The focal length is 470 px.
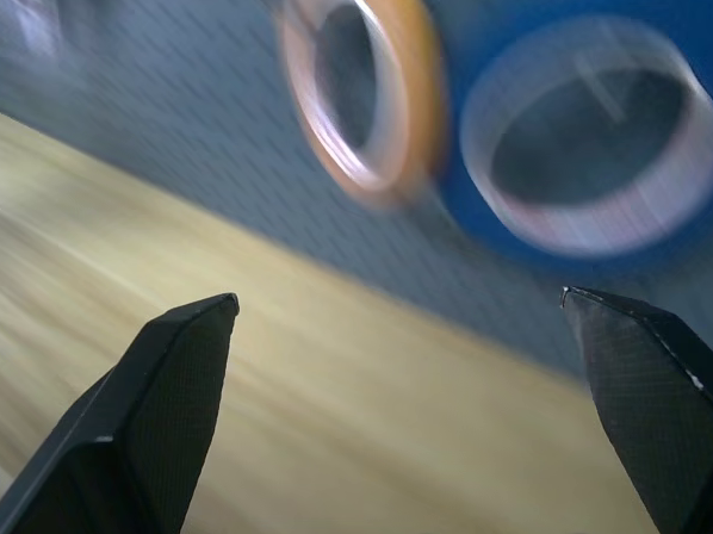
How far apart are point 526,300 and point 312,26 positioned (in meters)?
0.195

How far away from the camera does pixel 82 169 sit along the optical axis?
47.1cm

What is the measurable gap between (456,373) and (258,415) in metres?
0.134

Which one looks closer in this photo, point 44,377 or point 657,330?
point 657,330

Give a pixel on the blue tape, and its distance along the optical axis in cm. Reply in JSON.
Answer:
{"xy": [590, 149], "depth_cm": 19.5}

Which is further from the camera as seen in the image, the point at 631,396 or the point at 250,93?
the point at 250,93

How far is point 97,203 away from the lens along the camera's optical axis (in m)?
0.436

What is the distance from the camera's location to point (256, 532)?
258 millimetres

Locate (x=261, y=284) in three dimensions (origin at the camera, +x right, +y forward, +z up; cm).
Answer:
(-7.5, 37.4, -1.4)

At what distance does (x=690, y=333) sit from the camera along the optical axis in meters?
0.074

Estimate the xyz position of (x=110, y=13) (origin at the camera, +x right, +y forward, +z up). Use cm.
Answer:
(-16.3, 31.0, 16.8)

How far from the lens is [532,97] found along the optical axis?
0.194 meters

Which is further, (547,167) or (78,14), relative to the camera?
(78,14)

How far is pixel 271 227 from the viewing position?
386 mm

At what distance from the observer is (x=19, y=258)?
15.40 inches

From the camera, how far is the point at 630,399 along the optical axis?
0.080 meters

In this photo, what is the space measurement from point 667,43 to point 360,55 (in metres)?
0.126

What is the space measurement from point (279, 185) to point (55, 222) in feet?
0.756
